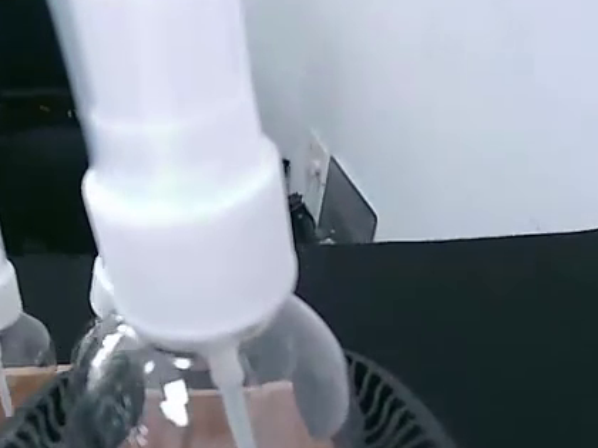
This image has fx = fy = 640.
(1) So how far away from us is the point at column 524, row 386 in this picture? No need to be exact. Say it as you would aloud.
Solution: Fifteen inches
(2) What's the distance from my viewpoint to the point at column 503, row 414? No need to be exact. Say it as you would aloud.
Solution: Fourteen inches
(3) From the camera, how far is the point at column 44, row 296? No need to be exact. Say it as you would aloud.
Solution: Sixteen inches
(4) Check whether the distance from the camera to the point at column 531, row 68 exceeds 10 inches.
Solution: Yes
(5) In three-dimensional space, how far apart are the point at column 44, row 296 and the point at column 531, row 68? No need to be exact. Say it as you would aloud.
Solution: Twenty-three inches
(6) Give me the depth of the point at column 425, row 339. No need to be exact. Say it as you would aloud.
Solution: Sixteen inches
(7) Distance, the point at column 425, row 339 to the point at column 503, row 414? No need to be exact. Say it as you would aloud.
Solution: Three inches
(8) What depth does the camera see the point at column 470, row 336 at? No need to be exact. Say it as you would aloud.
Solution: Sixteen inches
